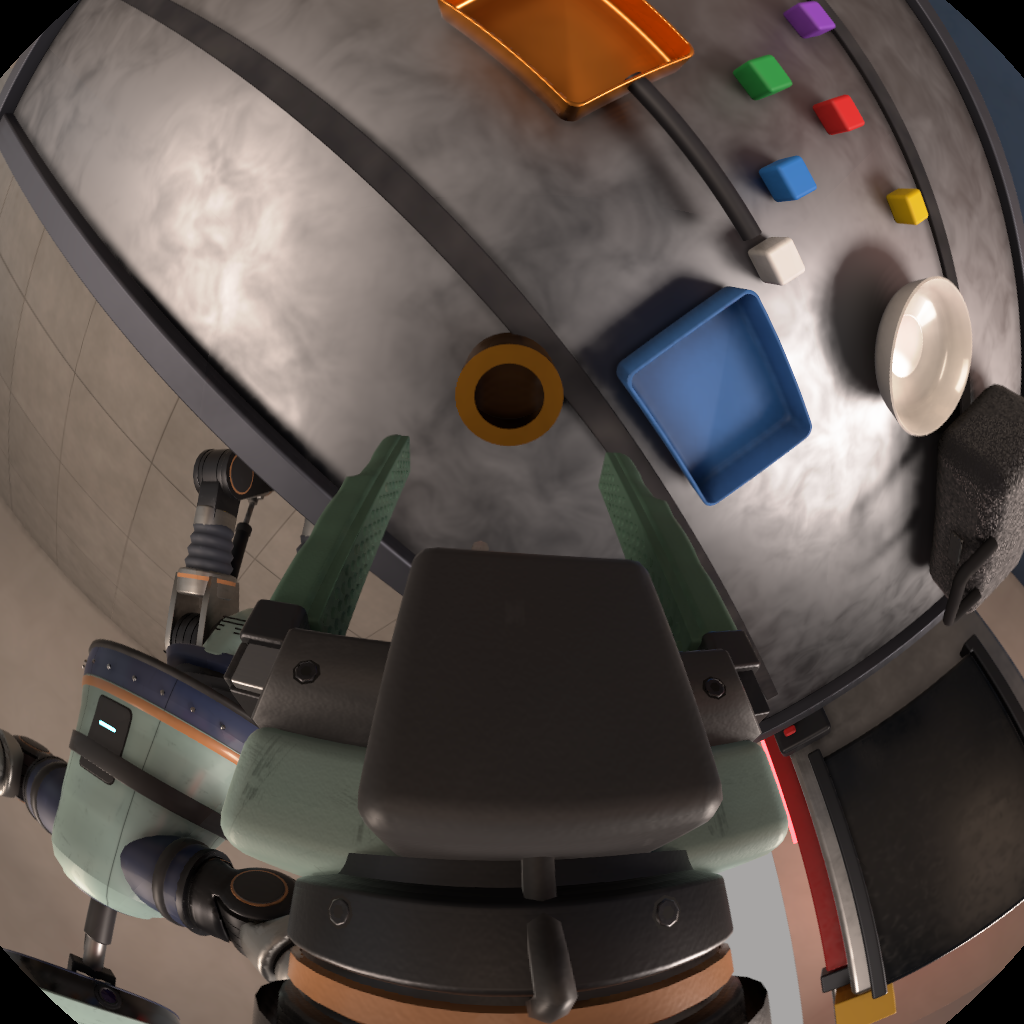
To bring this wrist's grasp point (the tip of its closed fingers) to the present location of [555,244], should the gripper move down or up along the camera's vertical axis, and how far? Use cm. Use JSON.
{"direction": "up", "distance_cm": 16.0}

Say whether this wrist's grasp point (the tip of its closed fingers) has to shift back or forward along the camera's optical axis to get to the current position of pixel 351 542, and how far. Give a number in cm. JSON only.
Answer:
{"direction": "back", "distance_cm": 6.8}

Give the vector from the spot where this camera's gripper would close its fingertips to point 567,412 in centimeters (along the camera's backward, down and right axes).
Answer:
(-13.6, -5.5, 4.5)

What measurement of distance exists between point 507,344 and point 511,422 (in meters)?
0.080

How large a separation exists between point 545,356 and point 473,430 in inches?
2.61

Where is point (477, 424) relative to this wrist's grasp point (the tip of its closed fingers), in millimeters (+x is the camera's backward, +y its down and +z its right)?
(-89, -35, -20)

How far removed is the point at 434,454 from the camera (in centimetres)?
32.2

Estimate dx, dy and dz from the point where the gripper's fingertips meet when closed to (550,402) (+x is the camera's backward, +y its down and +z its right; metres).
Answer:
(-0.081, -0.048, 0.026)

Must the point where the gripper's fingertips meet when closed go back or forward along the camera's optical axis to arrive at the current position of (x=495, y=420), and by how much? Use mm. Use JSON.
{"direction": "forward", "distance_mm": 133}

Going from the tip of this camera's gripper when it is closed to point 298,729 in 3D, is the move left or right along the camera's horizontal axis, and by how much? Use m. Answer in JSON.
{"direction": "left", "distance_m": 0.028}

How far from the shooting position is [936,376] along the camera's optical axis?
0.240 metres

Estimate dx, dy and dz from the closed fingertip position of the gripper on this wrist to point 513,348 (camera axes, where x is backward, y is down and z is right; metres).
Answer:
(-0.061, -0.076, 0.003)

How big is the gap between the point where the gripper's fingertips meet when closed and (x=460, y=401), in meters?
0.098

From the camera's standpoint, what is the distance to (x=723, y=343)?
26.5 centimetres

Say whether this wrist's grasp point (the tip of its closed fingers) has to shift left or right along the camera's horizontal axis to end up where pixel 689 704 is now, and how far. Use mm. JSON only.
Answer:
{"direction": "right", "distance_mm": 19}

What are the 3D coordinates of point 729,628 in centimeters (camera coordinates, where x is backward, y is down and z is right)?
(-8.4, 2.8, 5.2)

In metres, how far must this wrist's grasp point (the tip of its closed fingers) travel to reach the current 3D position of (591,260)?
0.177

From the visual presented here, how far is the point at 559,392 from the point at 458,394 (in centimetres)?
6.3

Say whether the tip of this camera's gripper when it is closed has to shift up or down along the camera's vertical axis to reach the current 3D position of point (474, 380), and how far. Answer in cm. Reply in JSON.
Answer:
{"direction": "up", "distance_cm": 5.9}

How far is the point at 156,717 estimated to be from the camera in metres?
0.292
